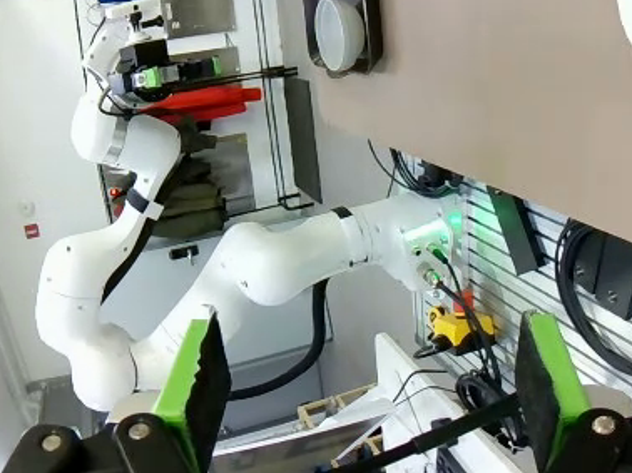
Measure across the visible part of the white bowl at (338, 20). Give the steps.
Physical size ≈ 10.7 cm
Edges: (340, 0), (340, 71)
Size in the image = 71 − 0 = 71 px
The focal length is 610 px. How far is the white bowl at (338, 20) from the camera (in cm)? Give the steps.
Depth = focal length × physical size ÷ size in the image = 610 × 10.7 ÷ 71 = 91.9 cm
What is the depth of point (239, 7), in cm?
415.9
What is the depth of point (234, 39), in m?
4.212
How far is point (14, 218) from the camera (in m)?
4.003
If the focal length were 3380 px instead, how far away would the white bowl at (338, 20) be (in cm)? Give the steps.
Depth = focal length × physical size ÷ size in the image = 3380 × 10.7 ÷ 71 = 509.4 cm
